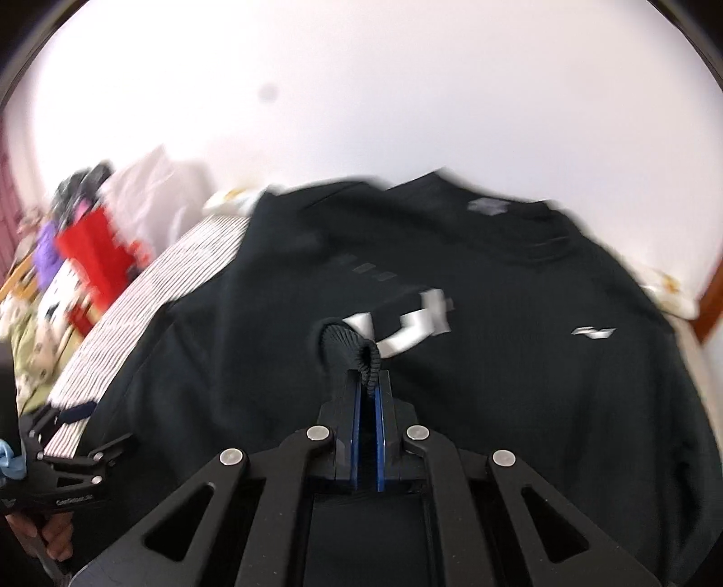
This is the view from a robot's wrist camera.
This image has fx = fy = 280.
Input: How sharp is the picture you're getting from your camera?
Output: Somewhat soft and blurry
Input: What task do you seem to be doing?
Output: Handling or folding a dark garment
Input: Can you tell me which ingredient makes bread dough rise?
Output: Yeast
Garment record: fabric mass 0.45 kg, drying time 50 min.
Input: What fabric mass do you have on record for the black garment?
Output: 0.45 kg
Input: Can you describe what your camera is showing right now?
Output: A black gripper is pinching part of a black long-sleeved top spread out on a light surface, with a white wall behind it and a red bag and other items off to the left.
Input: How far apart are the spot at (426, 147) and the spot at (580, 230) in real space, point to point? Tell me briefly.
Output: Close to 28.4 centimetres.
